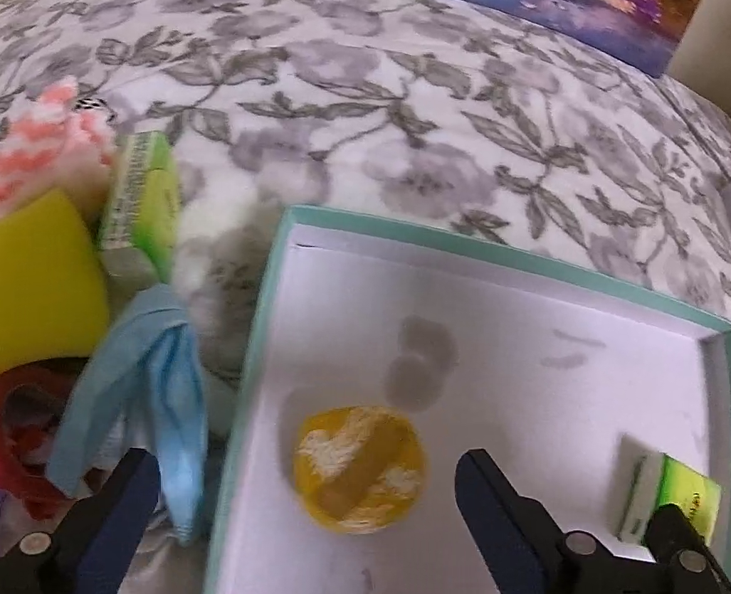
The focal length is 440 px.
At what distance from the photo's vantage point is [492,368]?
0.20 m

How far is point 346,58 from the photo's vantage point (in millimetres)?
262

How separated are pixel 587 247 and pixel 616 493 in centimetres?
14.2

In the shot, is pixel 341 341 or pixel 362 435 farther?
pixel 341 341

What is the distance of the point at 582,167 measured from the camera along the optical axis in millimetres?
271

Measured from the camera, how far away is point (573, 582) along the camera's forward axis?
6.0cm

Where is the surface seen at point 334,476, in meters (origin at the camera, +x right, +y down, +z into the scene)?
(-0.010, 0.065, 0.150)

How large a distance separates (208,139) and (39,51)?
0.22 m

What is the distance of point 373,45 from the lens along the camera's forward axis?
286 mm

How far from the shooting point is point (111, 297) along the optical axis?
0.17 meters

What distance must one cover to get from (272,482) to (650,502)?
0.18m

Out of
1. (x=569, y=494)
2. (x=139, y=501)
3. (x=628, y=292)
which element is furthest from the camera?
(x=628, y=292)

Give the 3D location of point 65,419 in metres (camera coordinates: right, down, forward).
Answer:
(-0.094, 0.038, 0.110)

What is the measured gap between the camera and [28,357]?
12.9 cm

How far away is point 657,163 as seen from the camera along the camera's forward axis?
29.9 centimetres

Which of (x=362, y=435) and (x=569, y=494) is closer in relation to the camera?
(x=362, y=435)

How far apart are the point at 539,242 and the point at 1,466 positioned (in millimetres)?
279

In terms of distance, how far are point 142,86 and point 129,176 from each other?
13.3 centimetres

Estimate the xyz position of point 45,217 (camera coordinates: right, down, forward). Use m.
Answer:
(-0.126, -0.036, 0.138)

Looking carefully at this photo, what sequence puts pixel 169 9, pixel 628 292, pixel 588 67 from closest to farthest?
pixel 628 292
pixel 169 9
pixel 588 67

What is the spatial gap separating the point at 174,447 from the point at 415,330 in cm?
11.5

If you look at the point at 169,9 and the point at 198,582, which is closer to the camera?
the point at 198,582

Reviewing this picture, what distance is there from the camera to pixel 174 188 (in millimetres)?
187
